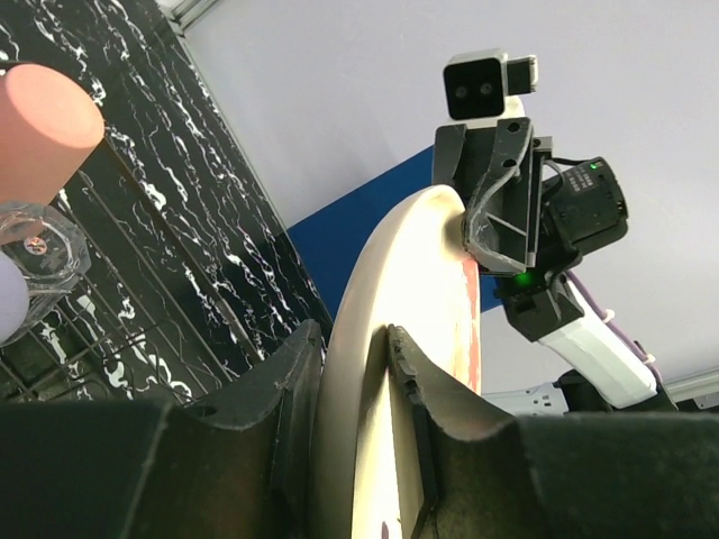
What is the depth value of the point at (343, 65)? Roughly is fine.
The distance from the camera to the point at (343, 65) is 79 centimetres.
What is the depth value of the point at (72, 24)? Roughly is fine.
The distance from the camera to the point at (72, 24) is 55 centimetres.
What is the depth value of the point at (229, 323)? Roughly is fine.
The distance from the camera to the point at (229, 323) is 58 centimetres.
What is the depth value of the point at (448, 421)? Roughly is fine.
The distance from the camera to the point at (448, 421) is 7 centimetres.
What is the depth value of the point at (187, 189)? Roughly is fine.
The distance from the camera to the point at (187, 189) is 61 centimetres.
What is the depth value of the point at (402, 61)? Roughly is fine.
The distance from the camera to the point at (402, 61) is 76 centimetres.
